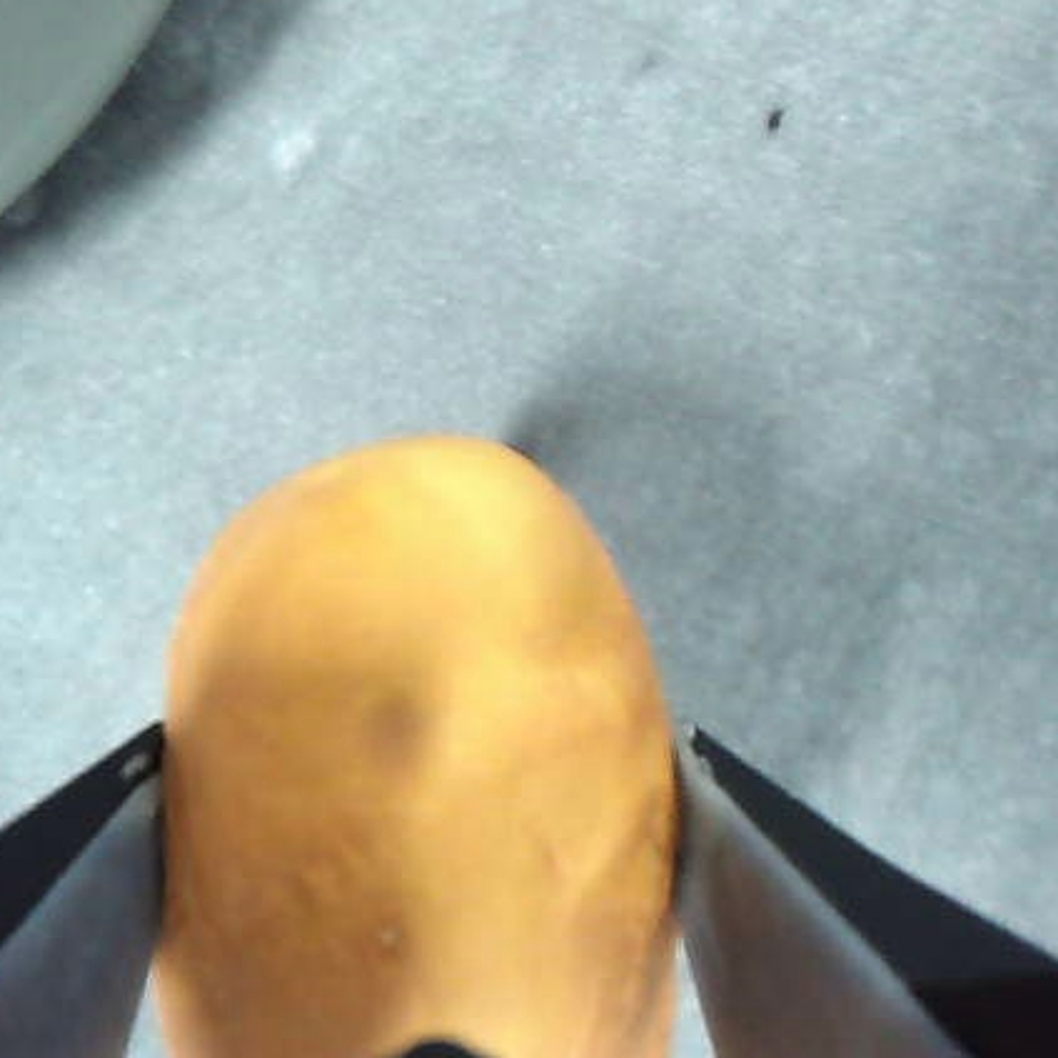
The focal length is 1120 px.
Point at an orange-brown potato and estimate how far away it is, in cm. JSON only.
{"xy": [420, 769], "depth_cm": 10.0}
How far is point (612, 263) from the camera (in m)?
0.205
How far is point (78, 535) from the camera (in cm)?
22.2
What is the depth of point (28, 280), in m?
0.224
